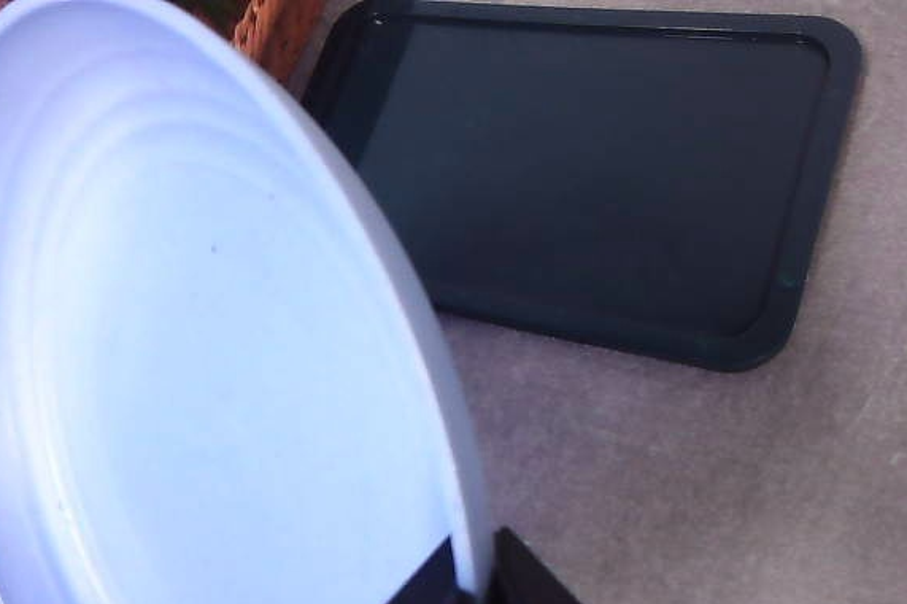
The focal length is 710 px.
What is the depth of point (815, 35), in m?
0.316
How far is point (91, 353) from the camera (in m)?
0.188
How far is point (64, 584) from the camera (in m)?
0.203
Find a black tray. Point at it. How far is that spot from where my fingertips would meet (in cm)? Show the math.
Where the fingertips would meet: at (483, 551), depth ≈ 12.3 cm
Black tray: at (609, 178), depth ≈ 33.0 cm
Forward = object depth − fingertip depth = 33.0 − 12.3 = 20.7 cm
Right of the fingertips ≈ 5.9 cm
Down from the fingertips ≈ -12.2 cm
Distance = √(forward² + right² + down²) = √(20.7² + 5.9² + (-12.2)²) = 24.7 cm
